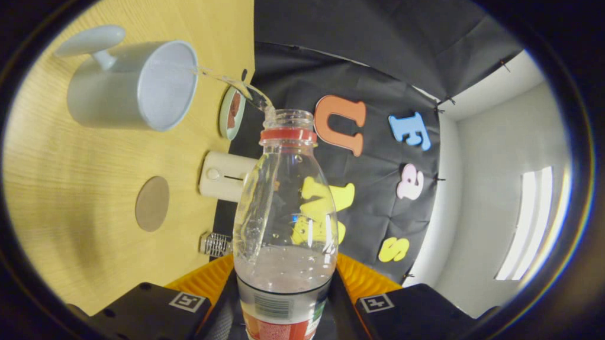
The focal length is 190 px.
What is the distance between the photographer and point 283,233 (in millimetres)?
88

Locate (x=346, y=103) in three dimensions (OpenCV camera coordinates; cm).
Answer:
(24.4, -41.3, 97.6)

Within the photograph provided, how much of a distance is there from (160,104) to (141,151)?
0.142 meters

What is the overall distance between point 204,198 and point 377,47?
3.841 feet

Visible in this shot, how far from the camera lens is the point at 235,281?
9.3 centimetres

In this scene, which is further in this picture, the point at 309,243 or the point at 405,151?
the point at 405,151

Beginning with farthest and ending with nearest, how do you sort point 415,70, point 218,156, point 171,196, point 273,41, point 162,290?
point 415,70, point 273,41, point 218,156, point 171,196, point 162,290

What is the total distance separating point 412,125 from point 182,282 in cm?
141.2

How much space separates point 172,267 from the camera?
302 mm

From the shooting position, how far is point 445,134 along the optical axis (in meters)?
1.294

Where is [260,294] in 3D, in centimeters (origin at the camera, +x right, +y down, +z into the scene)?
(-2.1, 7.6, 8.1)

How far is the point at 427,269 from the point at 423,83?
1.750 meters

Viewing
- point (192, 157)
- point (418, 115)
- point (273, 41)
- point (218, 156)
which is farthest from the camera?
point (418, 115)

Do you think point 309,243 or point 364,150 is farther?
point 364,150

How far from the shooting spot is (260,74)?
2.790 ft

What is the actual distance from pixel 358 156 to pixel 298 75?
578mm

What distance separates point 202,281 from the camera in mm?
81

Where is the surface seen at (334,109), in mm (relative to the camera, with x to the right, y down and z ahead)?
(168, -360, 950)

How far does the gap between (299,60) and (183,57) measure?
3.273 feet

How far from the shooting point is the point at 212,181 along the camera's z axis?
0.446 metres

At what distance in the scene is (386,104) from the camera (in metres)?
1.068

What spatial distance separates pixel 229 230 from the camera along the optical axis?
76.5 centimetres

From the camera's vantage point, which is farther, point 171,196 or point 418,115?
point 418,115
